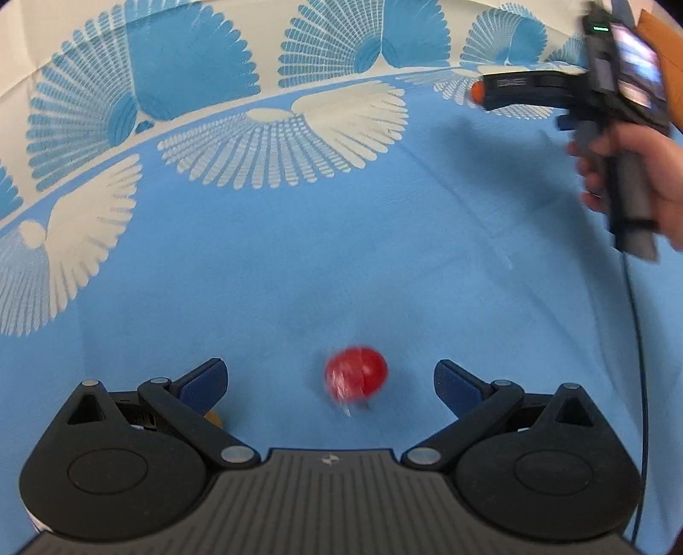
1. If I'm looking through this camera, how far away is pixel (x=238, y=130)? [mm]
288 mm
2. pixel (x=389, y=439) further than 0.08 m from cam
Yep
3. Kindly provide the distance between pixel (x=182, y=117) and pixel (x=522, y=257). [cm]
35.1 cm
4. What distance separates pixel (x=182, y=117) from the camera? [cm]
27.9 cm
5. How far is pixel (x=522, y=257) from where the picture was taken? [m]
0.209 m
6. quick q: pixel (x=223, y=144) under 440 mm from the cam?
Yep
